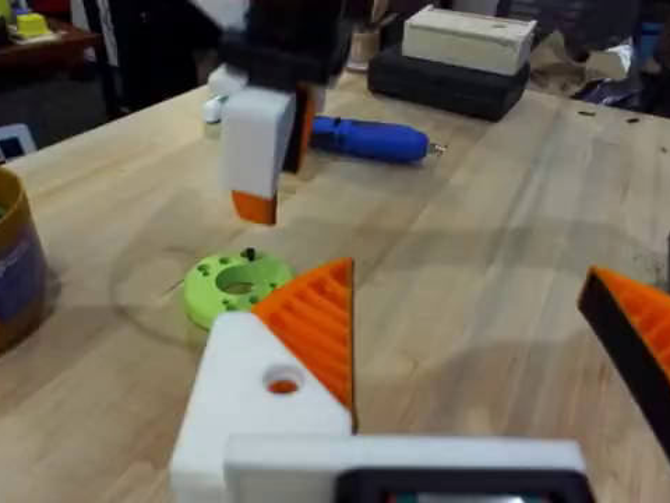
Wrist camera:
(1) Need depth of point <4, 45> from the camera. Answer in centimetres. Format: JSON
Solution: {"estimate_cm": 132.5}
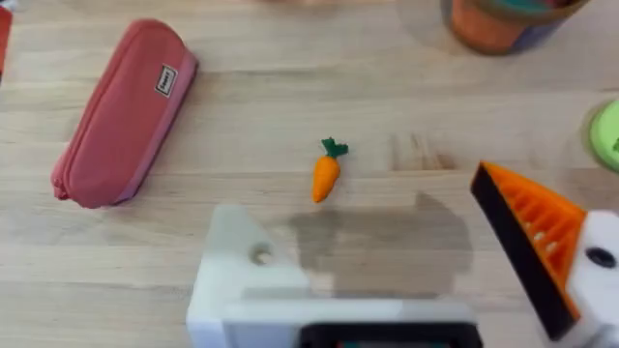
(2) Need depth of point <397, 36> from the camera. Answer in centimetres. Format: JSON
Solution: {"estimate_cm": 47.7}
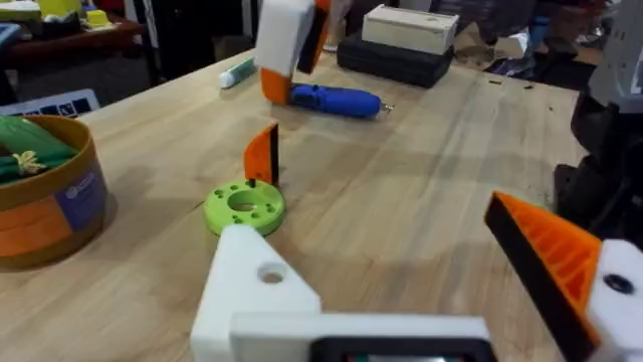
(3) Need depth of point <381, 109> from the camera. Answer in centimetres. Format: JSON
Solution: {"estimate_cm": 68.1}
